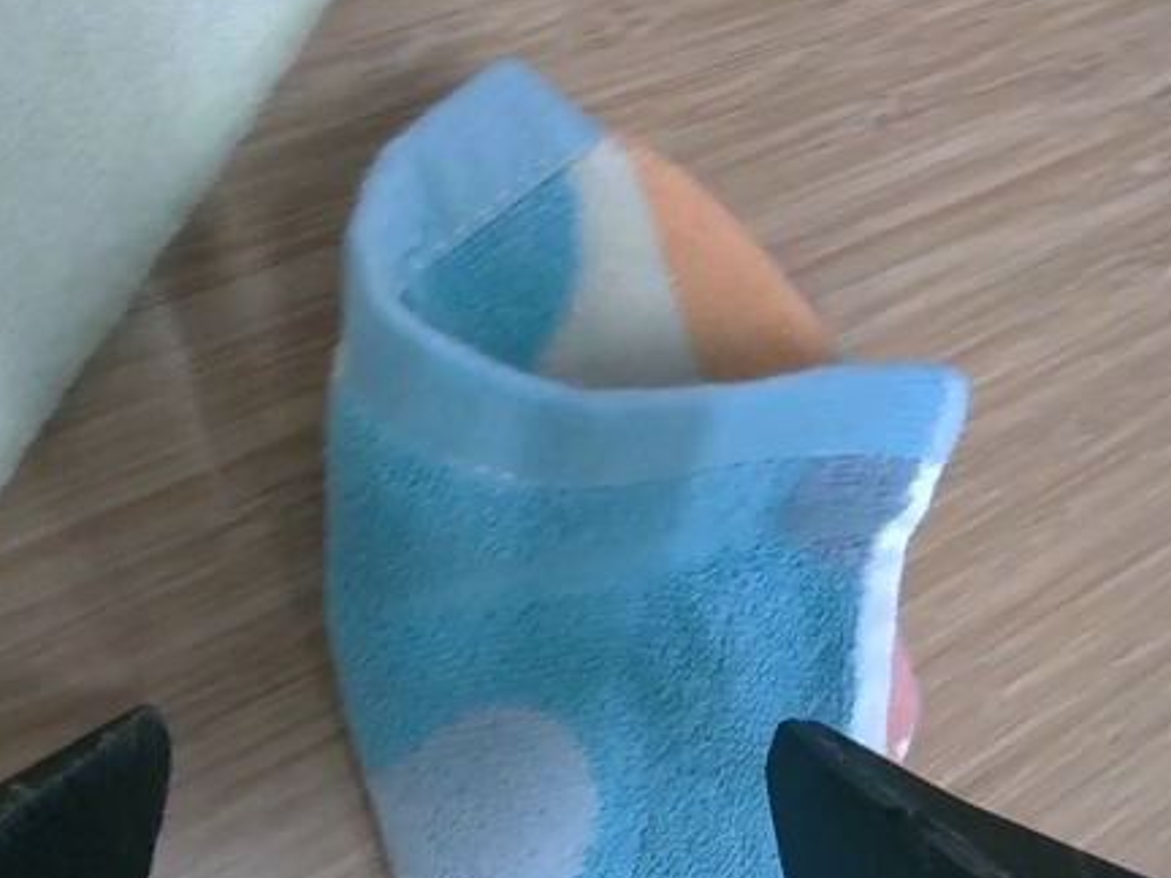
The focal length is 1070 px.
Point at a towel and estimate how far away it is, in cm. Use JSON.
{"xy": [624, 510], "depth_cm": 15.3}
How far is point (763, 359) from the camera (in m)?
0.165
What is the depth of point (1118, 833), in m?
0.258
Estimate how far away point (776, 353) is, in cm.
16.6
